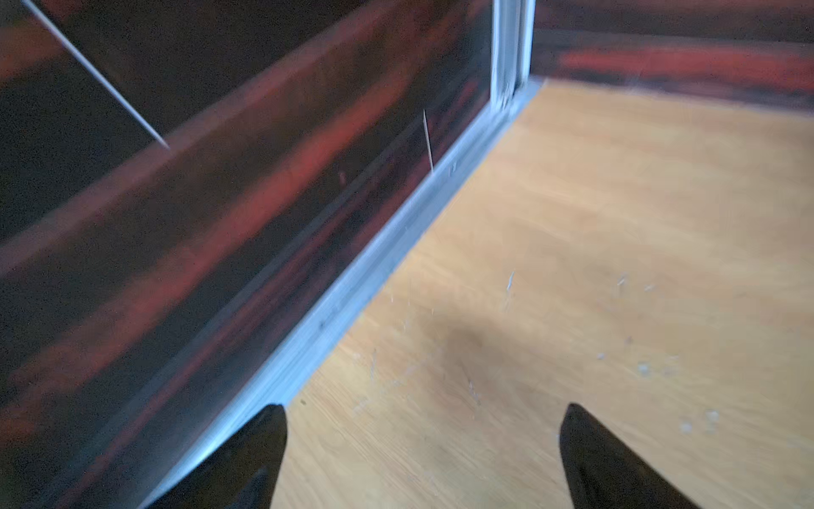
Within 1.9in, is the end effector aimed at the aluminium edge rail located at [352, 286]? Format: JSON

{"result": false}

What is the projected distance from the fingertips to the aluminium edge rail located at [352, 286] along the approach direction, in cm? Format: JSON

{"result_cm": 17.5}

